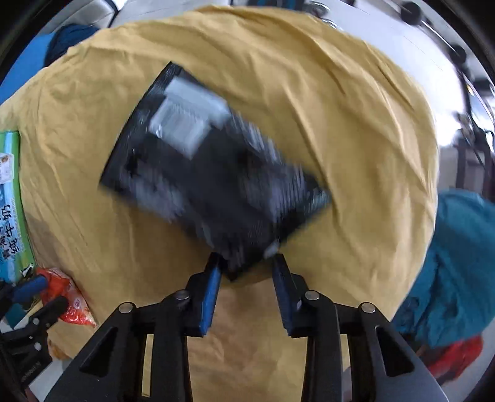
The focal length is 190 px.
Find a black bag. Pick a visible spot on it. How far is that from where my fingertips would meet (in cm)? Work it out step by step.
Where the fingertips would meet: pixel (247, 262), depth: about 12.9 cm
Black bag: pixel (213, 176), depth: about 8.9 cm
Ahead = object depth - fingertip depth = 8.9 - 12.9 = -4.0 cm
Right of the fingertips: about -1.6 cm
Down from the fingertips: about -5.2 cm
Distance = sqrt(ahead^2 + right^2 + down^2) = sqrt((-4.0)^2 + (-1.6)^2 + (-5.2)^2) = 6.8 cm
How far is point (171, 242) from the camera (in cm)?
11.1
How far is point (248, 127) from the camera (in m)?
0.089
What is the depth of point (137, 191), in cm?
9.0
